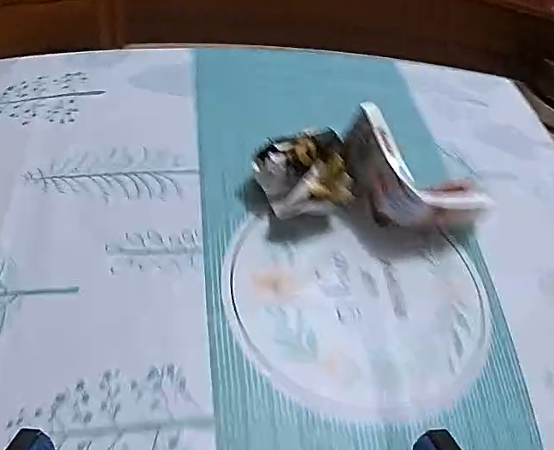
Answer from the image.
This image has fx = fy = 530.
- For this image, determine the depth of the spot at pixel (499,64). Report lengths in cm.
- 196 cm
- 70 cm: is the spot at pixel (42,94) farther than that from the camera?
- Nope
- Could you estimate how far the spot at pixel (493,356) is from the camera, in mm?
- 359 mm
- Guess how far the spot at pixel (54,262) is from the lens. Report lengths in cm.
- 35 cm
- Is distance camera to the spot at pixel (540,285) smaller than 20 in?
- Yep
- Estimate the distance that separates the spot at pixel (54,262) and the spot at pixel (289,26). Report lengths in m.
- 1.57 m
